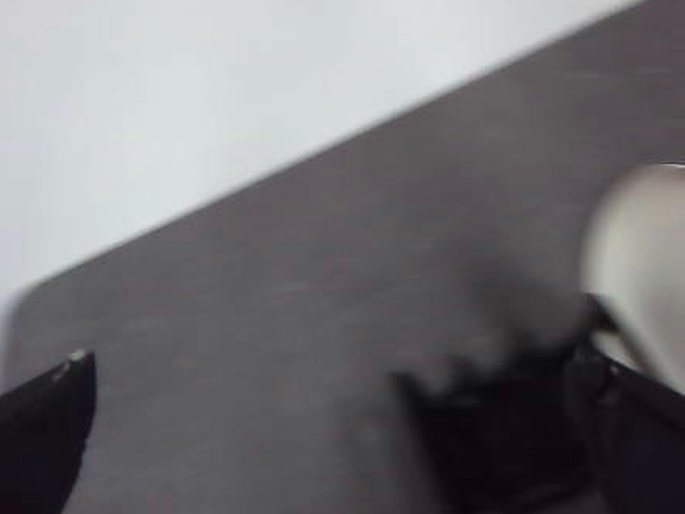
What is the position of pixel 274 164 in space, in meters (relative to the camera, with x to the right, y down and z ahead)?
(-0.088, -0.120, 0.915)

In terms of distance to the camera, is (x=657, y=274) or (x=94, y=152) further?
(x=94, y=152)

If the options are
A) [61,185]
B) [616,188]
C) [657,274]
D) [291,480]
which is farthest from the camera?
[61,185]

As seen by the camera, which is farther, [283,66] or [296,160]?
[296,160]

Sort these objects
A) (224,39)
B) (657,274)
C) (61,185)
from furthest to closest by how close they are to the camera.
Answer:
(61,185) > (224,39) > (657,274)

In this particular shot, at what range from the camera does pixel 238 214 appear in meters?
0.895

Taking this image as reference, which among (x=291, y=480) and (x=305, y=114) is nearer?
(x=291, y=480)

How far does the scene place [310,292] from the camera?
0.774 metres

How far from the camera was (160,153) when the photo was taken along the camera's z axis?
860mm

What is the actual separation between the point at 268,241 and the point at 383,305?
0.188m

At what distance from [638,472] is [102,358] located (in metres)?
0.780

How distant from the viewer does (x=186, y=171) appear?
2.915ft

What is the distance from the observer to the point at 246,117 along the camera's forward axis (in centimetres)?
85.6

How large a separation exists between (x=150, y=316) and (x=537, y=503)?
0.482 meters

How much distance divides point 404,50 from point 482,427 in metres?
0.466

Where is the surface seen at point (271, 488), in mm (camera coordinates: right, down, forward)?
(-64, 208, 649)

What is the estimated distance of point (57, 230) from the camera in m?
0.897

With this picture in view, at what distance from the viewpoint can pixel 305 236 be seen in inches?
32.69

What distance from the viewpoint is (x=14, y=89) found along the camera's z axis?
760mm

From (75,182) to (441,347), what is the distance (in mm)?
488

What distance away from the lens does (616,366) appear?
12.1cm

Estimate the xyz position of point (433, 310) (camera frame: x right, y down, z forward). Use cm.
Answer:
(9.1, 5.3, 70.9)
